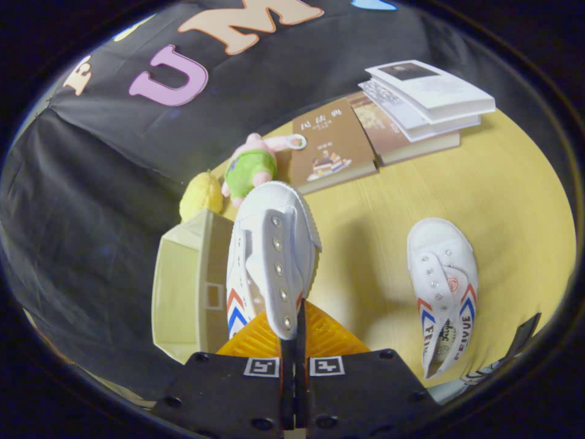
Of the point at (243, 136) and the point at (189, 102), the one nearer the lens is the point at (189, 102).
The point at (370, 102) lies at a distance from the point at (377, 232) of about 342 millimetres.
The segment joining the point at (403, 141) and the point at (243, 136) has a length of 659 millimetres.
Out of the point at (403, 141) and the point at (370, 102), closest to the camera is the point at (403, 141).
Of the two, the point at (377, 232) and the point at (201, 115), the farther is the point at (201, 115).
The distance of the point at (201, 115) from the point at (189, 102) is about 89 millimetres.
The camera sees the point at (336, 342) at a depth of 83 millimetres.
